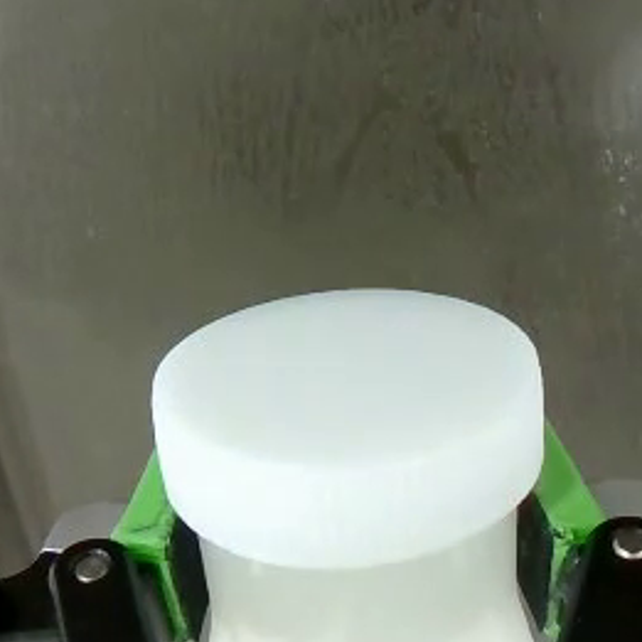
I'm about to grab the white cap at pixel <335, 429>. How wide is it? Tell me briefly.

I'd say 55 millimetres.

